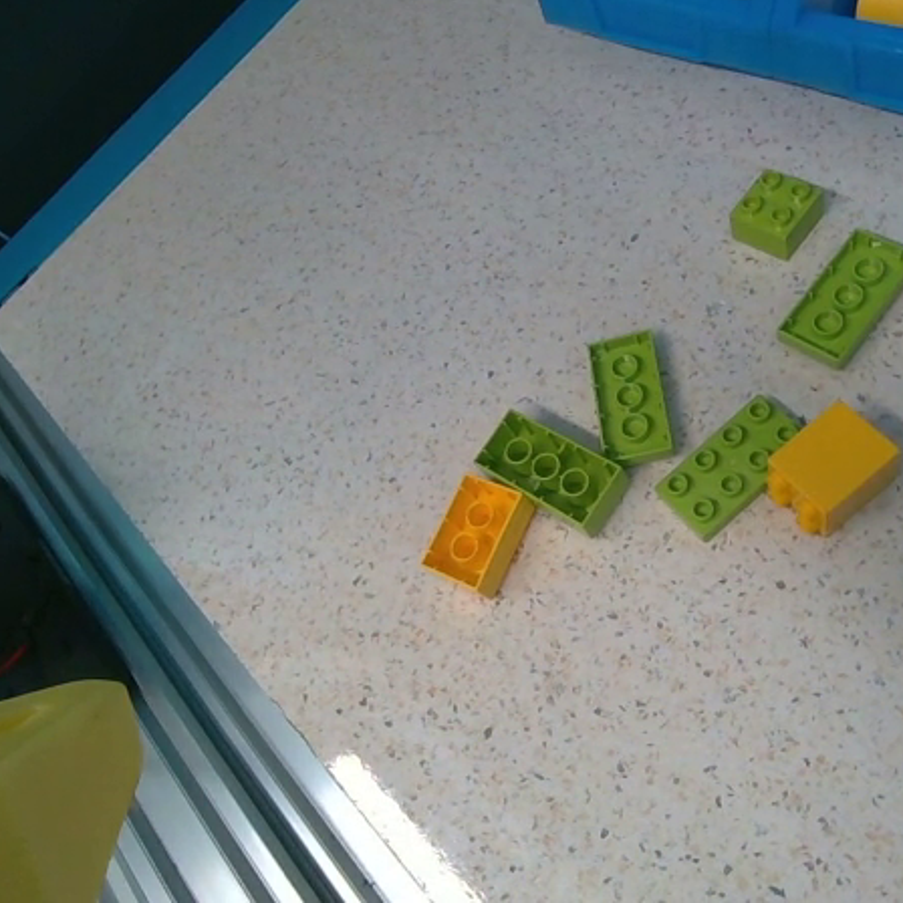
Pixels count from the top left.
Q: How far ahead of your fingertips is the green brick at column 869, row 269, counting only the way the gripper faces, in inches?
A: 11.3
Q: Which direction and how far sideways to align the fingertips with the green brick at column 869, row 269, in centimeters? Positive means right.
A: +16.0
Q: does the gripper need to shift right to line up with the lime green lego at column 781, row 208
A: Yes
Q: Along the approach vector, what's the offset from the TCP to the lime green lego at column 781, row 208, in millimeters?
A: 311
